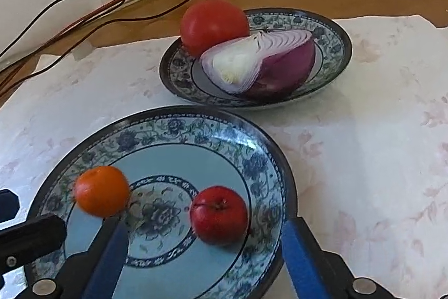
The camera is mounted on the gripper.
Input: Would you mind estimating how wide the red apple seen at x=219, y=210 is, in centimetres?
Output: Approx. 2.9 cm
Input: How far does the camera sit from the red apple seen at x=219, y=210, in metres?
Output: Approx. 0.155 m
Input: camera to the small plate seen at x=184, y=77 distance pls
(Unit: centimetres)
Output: Approx. 28.9 cm
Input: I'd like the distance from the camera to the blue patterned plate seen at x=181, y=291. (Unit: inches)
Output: Approx. 6.1 in
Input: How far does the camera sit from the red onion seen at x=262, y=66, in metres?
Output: Approx. 0.196 m
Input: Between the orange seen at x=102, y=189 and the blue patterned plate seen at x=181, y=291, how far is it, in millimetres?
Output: Approx. 76 mm
